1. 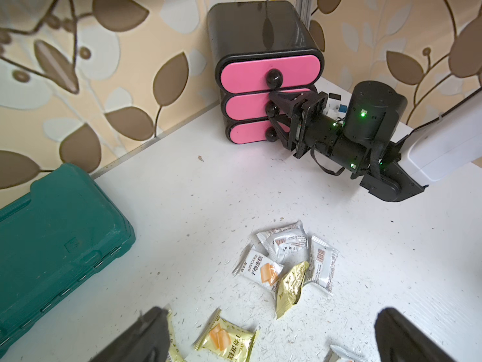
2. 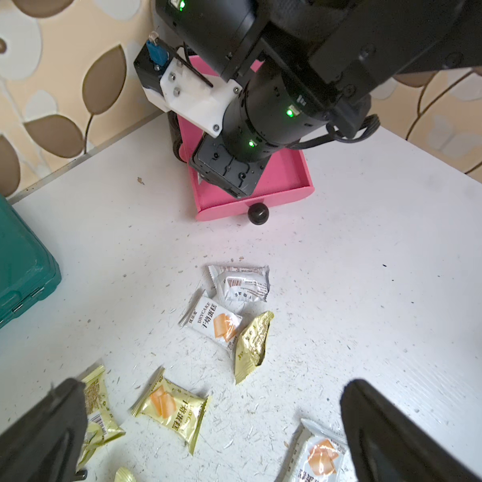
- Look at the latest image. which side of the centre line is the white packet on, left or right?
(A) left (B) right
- (B)
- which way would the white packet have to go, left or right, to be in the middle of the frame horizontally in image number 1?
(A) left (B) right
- (A)
